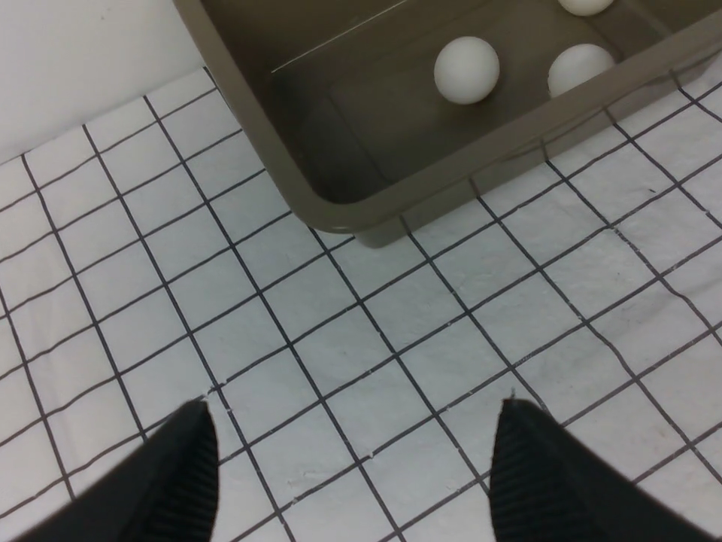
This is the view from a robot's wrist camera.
Q1. Need depth of pixel [414, 98] from the camera. I need it in centimetres. Reply in plain English.
A1. Looks like 45.0 cm.

Q2. From this vantage point, how far off is pixel [583, 346]? I need it in centimetres. Reply in plain English.
A2. Roughly 36.5 cm.

Q3. Is it more than 60 cm from the camera to pixel [587, 257]? (yes/no)
A3. no

Q4. What distance separates pixel [641, 305] from the camera? I need it in centimetres. Reply in plain English.
A4. 37.3 cm, roughly.

